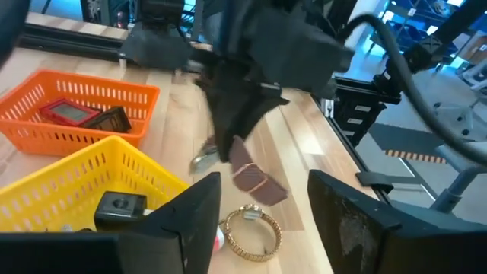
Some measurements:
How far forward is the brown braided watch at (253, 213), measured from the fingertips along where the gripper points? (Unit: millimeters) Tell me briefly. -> Around 138 millimeters forward.
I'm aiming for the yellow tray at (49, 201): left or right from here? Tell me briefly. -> Going by the photo, left.
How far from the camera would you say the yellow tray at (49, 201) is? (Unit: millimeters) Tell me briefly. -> 223 millimeters.
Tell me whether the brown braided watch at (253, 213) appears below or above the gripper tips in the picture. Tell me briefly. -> In the picture, the brown braided watch at (253, 213) is below the gripper tips.
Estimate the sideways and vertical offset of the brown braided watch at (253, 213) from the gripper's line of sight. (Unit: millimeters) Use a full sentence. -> Move 2 millimeters to the left and 120 millimeters down to align with the brown braided watch at (253, 213).
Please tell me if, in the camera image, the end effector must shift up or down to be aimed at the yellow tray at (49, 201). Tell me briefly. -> Down, in its own frame.
